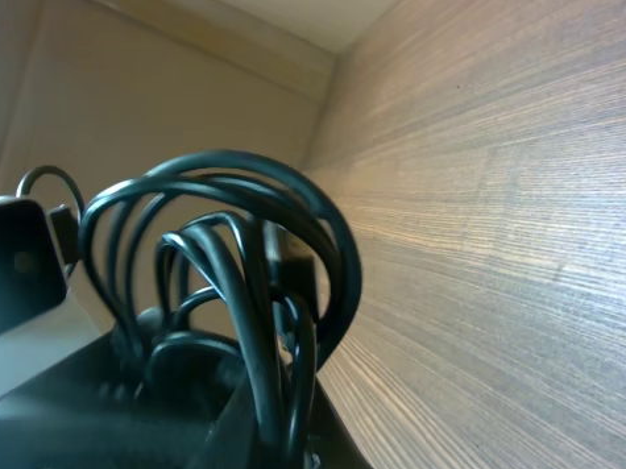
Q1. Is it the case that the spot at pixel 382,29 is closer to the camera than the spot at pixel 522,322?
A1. No.

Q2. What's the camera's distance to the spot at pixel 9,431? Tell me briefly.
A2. Roughly 10.5 cm.

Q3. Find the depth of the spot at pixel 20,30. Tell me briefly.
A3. About 78.4 cm from the camera.

